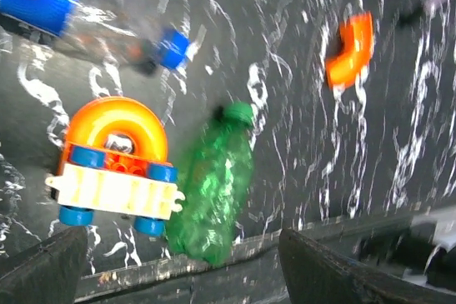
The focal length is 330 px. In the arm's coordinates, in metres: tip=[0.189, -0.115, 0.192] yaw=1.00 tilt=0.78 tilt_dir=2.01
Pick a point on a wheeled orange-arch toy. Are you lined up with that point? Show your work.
Wheeled orange-arch toy: pixel (97, 179)
Where the gripper would land, going straight down: (107, 183)
Error right in the picture ~ -0.009 m
Error up in the picture ~ 0.004 m
Picture right, in the arm's axes = (cos(yaw), sin(yaw)) = (cos(1.00), sin(1.00)) = (0.540, 0.841)
Picture up, in the arm's axes = (-sin(yaw), cos(yaw)) = (-0.841, 0.540)
Move = error right * picture right + error up * picture up = -0.009 * (0.540, 0.841) + 0.004 * (-0.841, 0.540) = (-0.008, -0.005) m
Target = tip + move = (0.189, -0.115) + (-0.008, -0.005) = (0.181, -0.120) m
Length of the move = sqrt((-0.008)**2 + (-0.005)**2) = 0.009 m
Lined up (within 0.02 m)? 0.009 < 0.02, so yes
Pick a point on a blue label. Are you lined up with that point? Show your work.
Blue label: pixel (45, 11)
Where the gripper would land, going straight down: (107, 183)
Error right in the picture ~ -0.038 m
Error up in the picture ~ 0.119 m
Picture right, in the arm's axes = (cos(yaw), sin(yaw)) = (cos(1.00), sin(1.00)) = (0.540, 0.841)
Picture up, in the arm's axes = (-sin(yaw), cos(yaw)) = (-0.841, 0.540)
Move = error right * picture right + error up * picture up = -0.038 * (0.540, 0.841) + 0.119 * (-0.841, 0.540) = (-0.121, 0.032) m
Target = tip + move = (0.189, -0.115) + (-0.121, 0.032) = (0.068, -0.083) m
Length of the move = sqrt((-0.121)**2 + 0.032**2) = 0.125 m
Lined up (within 0.02 m)? 0.125 >= 0.02, so no
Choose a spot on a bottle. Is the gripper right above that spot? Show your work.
Bottle: pixel (215, 171)
Where the gripper would land, going straight down: (107, 183)
Error right in the picture ~ 0.099 m
Error up in the picture ~ 0.004 m
Picture right, in the arm's axes = (cos(yaw), sin(yaw)) = (cos(1.00), sin(1.00)) = (0.540, 0.841)
Picture up, in the arm's axes = (-sin(yaw), cos(yaw)) = (-0.841, 0.540)
Move = error right * picture right + error up * picture up = 0.099 * (0.540, 0.841) + 0.004 * (-0.841, 0.540) = (0.050, 0.085) m
Target = tip + move = (0.189, -0.115) + (0.050, 0.085) = (0.239, -0.030) m
Length of the move = sqrt(0.050**2 + 0.085**2) = 0.099 m
Lined up (within 0.02 m)? 0.099 >= 0.02, so no
